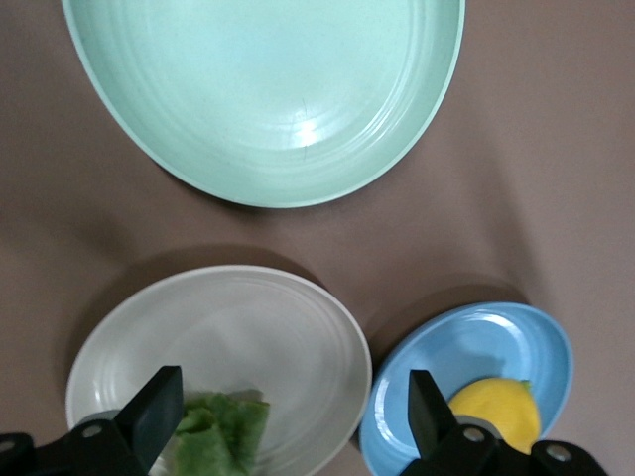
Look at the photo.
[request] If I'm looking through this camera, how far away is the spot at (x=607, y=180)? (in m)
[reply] Roughly 0.310 m from the viewpoint.
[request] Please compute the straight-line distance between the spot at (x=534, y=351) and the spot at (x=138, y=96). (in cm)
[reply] My estimate is 36.3 cm.
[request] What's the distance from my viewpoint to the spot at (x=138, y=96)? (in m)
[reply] I'd estimate 0.196 m.
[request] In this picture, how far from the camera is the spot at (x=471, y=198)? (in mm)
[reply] It's 283 mm away.
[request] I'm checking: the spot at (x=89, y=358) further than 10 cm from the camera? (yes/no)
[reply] yes
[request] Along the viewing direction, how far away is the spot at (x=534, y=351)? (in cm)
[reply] It's 34.1 cm away.
